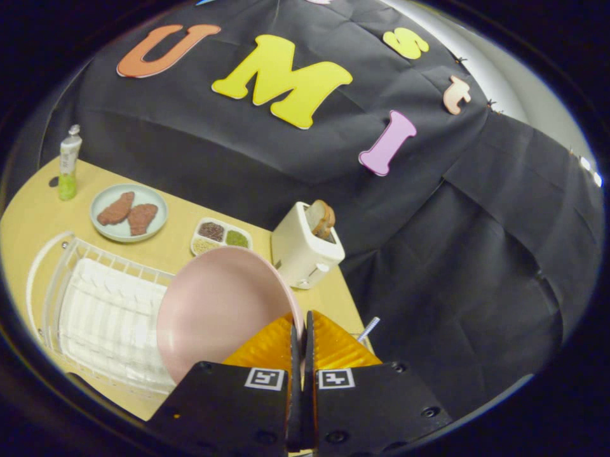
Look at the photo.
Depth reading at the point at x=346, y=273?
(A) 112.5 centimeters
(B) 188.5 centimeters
(A)

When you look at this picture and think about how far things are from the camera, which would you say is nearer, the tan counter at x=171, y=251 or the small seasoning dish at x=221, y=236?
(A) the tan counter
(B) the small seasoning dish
(A)

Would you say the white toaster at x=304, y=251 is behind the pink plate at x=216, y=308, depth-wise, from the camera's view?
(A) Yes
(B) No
(A)

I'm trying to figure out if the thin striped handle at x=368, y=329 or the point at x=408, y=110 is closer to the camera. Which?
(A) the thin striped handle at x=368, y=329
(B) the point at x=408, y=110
(A)

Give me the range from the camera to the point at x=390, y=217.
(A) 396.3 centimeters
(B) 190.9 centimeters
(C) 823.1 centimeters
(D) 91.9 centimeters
(D)

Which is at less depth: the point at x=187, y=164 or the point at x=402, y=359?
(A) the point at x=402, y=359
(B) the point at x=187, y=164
(B)

